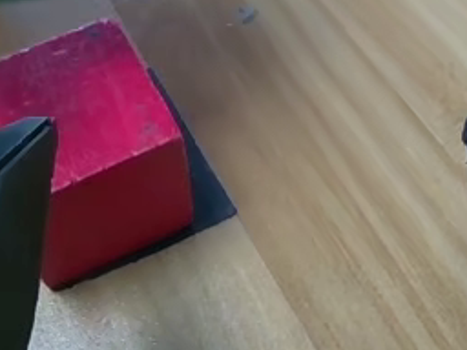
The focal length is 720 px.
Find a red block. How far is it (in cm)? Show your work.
Position in the image: (119, 197)
Opposite edges: (39, 44), (132, 252)
Size in the image = √((132 - 39)² + (252 - 44)²) = 228 px
Physical size ≈ 5.4 cm
Distance from the camera = focal length · physical size / size in the image = 720 · 5.4 / 228 = 17.1 cm
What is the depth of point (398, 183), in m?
0.181
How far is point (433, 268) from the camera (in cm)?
16.7
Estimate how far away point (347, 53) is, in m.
0.209
